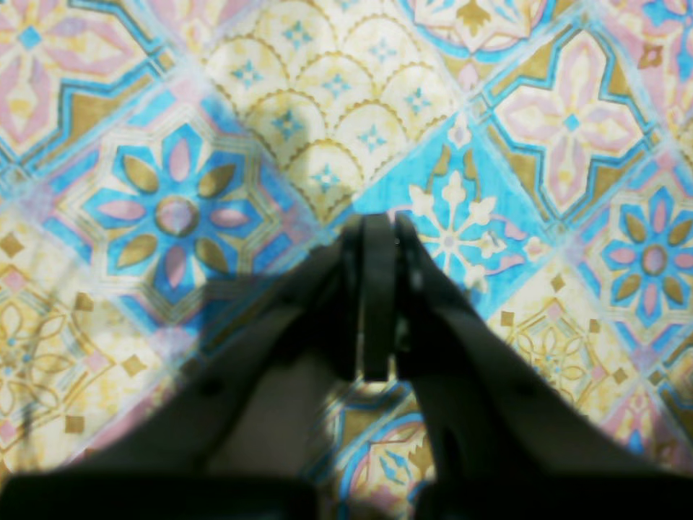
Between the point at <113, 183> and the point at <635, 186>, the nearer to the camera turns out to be the point at <113, 183>.
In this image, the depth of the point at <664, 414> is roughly 21.4 cm.
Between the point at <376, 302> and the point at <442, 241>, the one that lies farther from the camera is the point at <442, 241>.
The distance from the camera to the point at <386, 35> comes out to 18.1 cm.
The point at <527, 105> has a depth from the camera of 19.1 cm.
